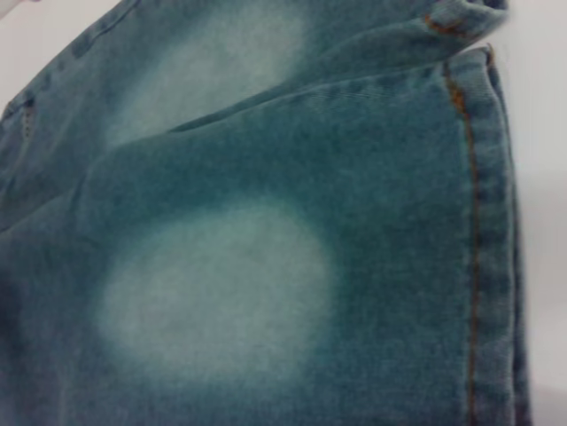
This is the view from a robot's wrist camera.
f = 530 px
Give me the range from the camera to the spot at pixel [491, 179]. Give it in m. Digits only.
0.20

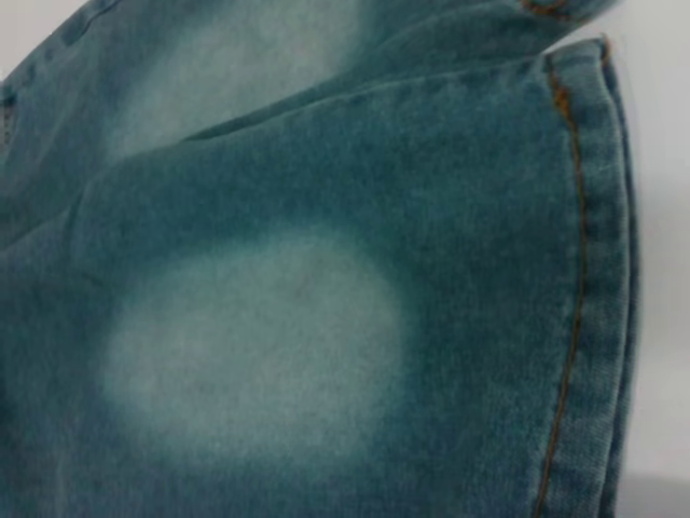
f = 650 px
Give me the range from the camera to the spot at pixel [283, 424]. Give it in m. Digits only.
0.26

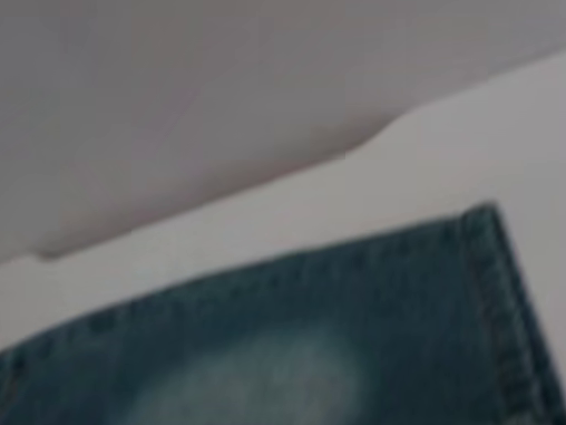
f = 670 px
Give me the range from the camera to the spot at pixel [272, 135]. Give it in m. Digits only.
0.50

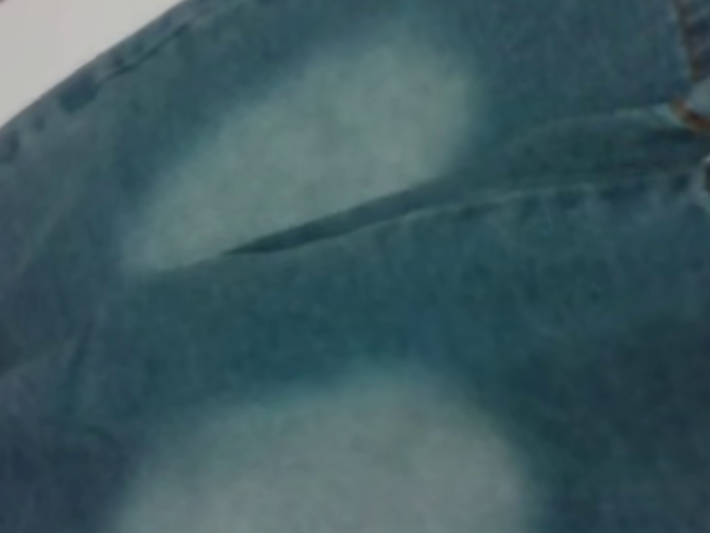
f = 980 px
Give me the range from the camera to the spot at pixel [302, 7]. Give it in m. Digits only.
0.38

